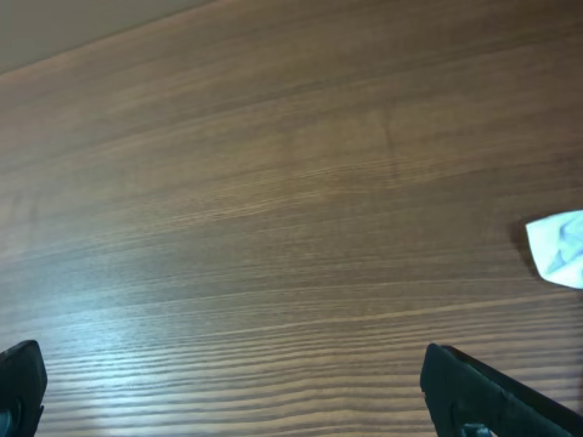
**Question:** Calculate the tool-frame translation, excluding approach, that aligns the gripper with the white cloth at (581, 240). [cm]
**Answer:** Move the gripper 26.0 cm to the right and 7.0 cm down.

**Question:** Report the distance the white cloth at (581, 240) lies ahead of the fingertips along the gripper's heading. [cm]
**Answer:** 19.6 cm more.

